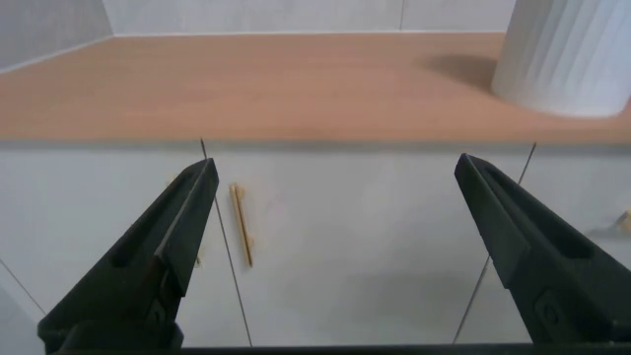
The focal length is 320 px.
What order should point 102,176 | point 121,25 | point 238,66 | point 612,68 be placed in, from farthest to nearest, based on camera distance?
point 121,25 > point 238,66 > point 102,176 > point 612,68

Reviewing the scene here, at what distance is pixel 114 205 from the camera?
0.43 meters

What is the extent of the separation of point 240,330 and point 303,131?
460mm

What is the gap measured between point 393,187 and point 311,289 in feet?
0.79

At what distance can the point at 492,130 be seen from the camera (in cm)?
34.5

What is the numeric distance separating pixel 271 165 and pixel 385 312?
35.8 centimetres

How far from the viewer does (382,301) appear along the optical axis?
1.805 feet

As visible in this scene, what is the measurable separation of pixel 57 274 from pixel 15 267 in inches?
2.52

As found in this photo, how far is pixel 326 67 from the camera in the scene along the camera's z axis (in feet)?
1.84

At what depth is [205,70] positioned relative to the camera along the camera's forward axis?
55.2cm

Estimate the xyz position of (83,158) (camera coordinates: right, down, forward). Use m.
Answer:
(-0.278, -0.030, 0.387)

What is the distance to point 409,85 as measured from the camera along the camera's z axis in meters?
0.47

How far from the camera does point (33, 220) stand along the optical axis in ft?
1.49

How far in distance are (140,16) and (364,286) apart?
87.3cm

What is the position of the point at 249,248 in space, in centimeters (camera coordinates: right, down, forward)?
(-9.2, 9.6, 46.8)

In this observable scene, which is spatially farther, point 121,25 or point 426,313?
point 121,25

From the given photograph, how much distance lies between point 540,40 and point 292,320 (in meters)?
0.56

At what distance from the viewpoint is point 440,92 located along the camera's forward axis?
439 mm

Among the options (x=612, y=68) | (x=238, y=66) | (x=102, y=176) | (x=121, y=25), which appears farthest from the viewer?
(x=121, y=25)

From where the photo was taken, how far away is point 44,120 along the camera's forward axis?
0.38m

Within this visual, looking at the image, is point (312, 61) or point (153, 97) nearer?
point (153, 97)

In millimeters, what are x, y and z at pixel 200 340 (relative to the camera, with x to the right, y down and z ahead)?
(-228, 321, 653)

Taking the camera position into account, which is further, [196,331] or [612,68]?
[196,331]
